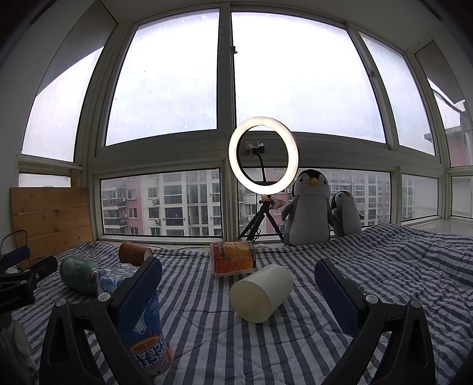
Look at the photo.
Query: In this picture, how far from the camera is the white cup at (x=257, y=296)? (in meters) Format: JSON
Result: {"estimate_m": 0.229}
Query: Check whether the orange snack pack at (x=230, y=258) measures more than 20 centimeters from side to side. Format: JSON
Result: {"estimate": false}
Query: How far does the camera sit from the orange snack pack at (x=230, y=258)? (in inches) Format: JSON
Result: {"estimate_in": 15.1}
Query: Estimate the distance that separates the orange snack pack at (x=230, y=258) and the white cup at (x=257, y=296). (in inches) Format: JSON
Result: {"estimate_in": 6.3}
